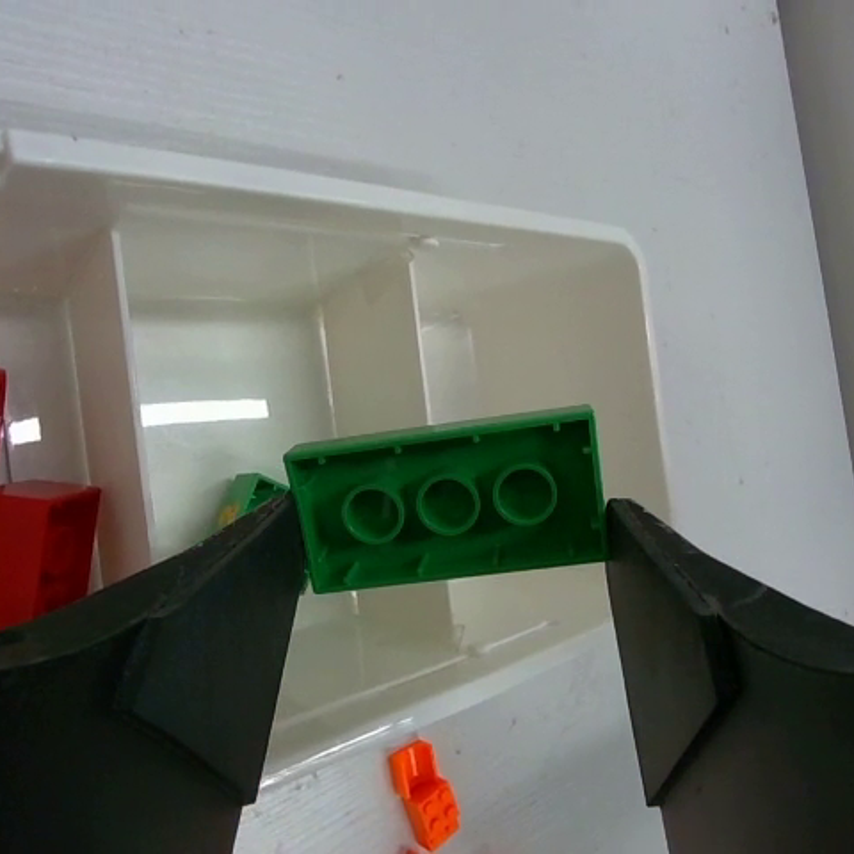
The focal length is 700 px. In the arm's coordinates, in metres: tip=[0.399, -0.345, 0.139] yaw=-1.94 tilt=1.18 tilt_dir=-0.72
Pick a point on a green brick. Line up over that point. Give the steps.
Green brick: at (486, 497)
Spot straight below the gripper: (465, 512)
Gap right in the picture ~ -0.003 m
Gap up in the picture ~ 0.003 m
Picture right, in the arm's axes = (cos(yaw), sin(yaw)) = (cos(-1.94), sin(-1.94)) = (-0.361, -0.933)
Picture up, in the arm's axes = (-sin(yaw), cos(yaw)) = (0.933, -0.361)
Move = gap right * picture right + gap up * picture up = -0.003 * (-0.361, -0.933) + 0.003 * (0.933, -0.361) = (0.004, 0.002) m
Goal = tip + move = (0.399, -0.345) + (0.004, 0.002) = (0.403, -0.343) m
Distance to move = sqrt(0.004**2 + 0.002**2) = 0.004 m
Lined up before the move (within 0.02 m)? 0.004 < 0.02, so yes
